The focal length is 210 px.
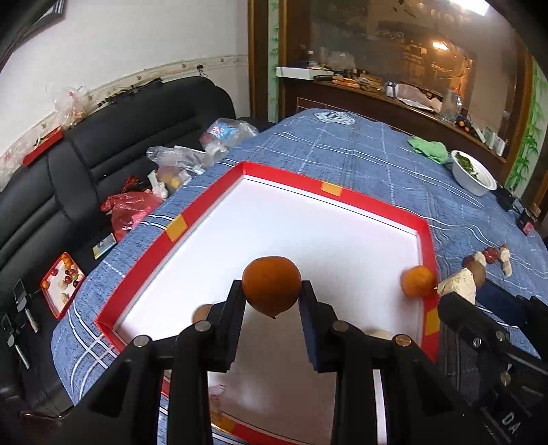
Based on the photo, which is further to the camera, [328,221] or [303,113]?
[303,113]

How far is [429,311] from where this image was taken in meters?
0.145

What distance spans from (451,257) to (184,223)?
333 mm

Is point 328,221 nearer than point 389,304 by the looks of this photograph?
No

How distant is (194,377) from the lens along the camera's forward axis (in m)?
0.050

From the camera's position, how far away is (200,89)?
0.910 meters

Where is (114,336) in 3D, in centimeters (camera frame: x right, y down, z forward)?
(-13.2, 8.8, 12.4)

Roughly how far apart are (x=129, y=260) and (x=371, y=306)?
0.793ft

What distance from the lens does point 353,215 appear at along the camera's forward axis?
250 mm

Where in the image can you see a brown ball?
(202,312)

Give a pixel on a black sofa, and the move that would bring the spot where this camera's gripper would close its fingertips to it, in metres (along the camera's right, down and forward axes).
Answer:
(103, 154), offset (-0.730, -0.369, 0.523)

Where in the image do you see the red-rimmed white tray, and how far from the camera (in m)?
[284,173], 0.266 m

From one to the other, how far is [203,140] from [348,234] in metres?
0.886

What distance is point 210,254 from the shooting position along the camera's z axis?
20.3 cm

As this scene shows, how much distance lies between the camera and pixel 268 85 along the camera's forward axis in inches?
45.93

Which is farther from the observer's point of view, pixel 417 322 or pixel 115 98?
pixel 115 98

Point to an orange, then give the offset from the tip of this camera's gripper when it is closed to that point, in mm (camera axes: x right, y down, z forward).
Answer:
(271, 274), offset (0, -14, -26)

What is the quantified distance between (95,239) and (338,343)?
924 millimetres

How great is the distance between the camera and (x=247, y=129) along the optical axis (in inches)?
33.64

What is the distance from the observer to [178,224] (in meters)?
0.200

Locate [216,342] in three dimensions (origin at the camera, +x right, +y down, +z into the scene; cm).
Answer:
(-2.1, 4.2, 7.2)
